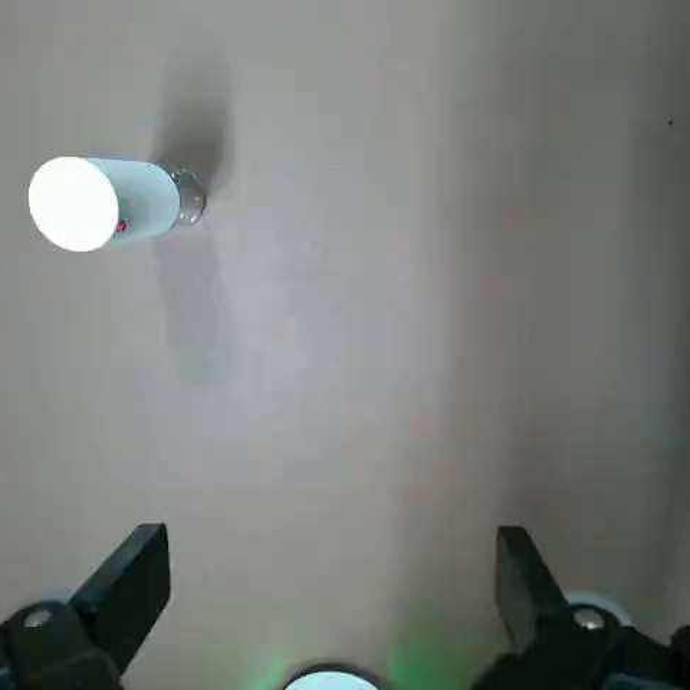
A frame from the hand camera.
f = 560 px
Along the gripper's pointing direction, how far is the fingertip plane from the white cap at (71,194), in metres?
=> 0.214 metres
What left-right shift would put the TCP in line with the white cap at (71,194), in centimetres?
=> 18.5 centimetres left
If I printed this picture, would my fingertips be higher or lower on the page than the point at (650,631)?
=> higher
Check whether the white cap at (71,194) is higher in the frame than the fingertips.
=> yes
